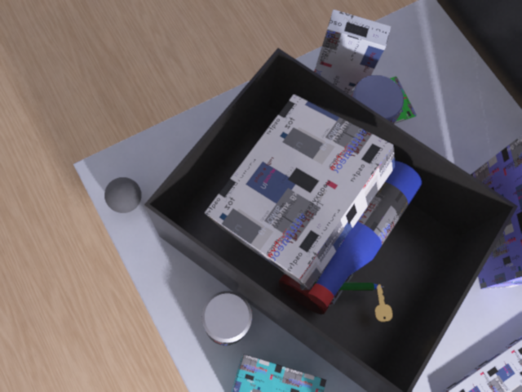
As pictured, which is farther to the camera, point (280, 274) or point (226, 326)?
point (280, 274)

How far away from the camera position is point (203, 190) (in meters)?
0.848

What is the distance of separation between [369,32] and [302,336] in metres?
0.455

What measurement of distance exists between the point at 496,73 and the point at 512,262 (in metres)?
0.421

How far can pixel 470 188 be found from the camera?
28.54 inches

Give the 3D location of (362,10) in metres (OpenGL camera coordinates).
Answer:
(0.404, 0.739, -2.051)

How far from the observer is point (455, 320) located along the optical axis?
814 mm

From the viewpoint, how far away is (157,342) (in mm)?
1603

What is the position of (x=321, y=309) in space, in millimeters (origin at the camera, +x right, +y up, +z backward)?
(87, -162, -735)

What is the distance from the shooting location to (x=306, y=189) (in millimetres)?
661

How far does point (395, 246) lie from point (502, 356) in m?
0.226

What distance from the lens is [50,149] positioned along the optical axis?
1.776 meters

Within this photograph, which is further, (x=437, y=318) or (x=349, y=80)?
(x=349, y=80)

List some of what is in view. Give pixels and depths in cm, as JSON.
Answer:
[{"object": "key", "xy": [382, 308], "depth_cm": 75.2}, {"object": "box", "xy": [303, 189], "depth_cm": 66.2}]

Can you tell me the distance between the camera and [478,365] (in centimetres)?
79.5

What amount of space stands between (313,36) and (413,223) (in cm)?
132.0

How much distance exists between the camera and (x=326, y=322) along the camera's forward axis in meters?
0.796

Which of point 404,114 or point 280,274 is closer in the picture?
point 280,274
